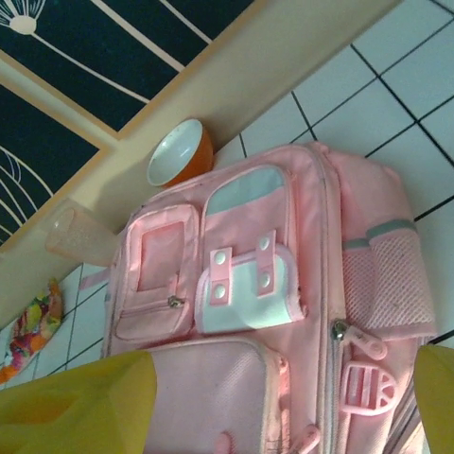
Measuring horizontal pixel position from the image's left edge, is the zip slider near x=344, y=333 nearer to that edge than the grey-blue strip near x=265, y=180?
(A) no
(B) yes
(A)
Which way, right or left in the camera's view, would the grey-blue strip move if kicked on the side turned away from the zip slider?
(A) right
(B) left
(A)
With y measured upward from the image's bottom edge, is the y of the grey-blue strip less than the y of the zip slider?
(A) no
(B) yes
(A)
